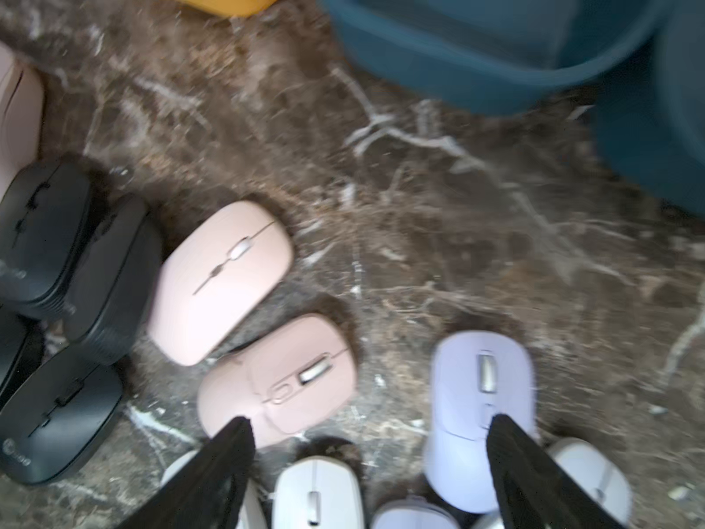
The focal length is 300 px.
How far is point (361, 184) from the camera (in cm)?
19.3
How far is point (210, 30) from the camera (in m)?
0.193
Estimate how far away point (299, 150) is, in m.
0.194
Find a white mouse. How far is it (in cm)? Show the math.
Position in the image: (317, 487)
Opposite edges: (274, 492), (359, 492)
Span in pixels = 359 - 274 = 85 px
Physical span: about 5.5 cm
Distance from the camera = focal length * physical span / span in pixels = 300 * 5.5 / 85 = 19.4 cm
